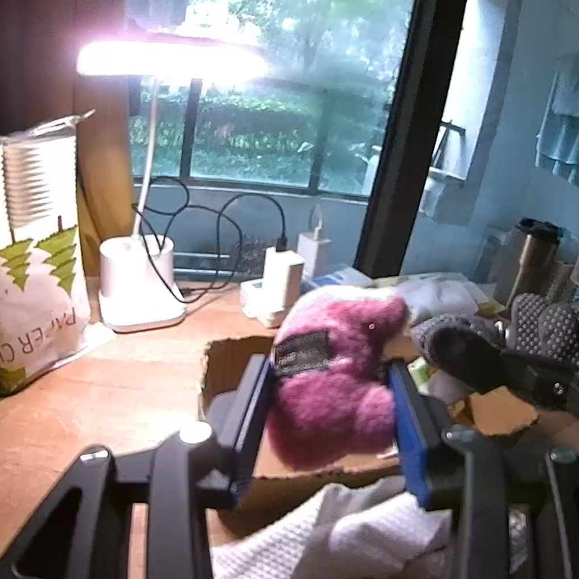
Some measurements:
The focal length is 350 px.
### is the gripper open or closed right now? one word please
open

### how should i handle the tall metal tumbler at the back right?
keep it upright and grip it around the body in case there's liquid inside.

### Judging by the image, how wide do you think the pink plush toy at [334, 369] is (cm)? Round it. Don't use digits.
four centimetres

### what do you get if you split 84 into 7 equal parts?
each part is 12, since 7 times 12 is 84.

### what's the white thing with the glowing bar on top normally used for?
lighting up a desk

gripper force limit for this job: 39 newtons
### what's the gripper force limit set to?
39 newtons

